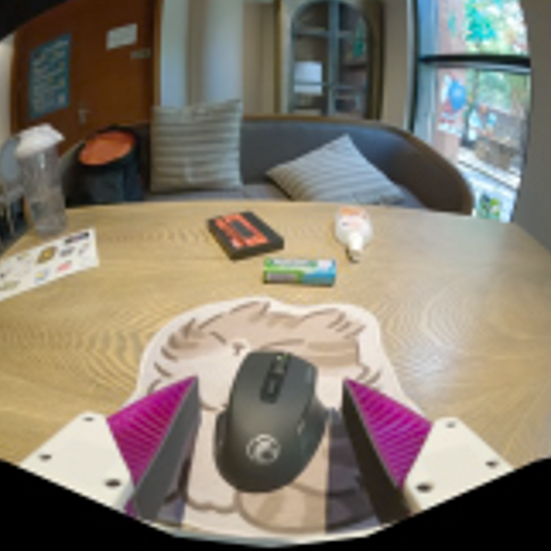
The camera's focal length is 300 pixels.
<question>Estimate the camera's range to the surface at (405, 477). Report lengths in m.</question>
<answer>Depth: 0.069 m.</answer>
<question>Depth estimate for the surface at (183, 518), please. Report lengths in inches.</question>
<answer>About 5.4 in.</answer>
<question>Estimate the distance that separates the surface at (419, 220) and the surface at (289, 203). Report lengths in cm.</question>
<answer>Around 26.8 cm.</answer>
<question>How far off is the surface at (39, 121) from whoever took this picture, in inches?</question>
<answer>The camera is 79.5 in from the surface at (39, 121).</answer>
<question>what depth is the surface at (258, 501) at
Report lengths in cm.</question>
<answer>15.4 cm.</answer>
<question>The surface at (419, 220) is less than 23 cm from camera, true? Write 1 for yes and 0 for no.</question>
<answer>0</answer>
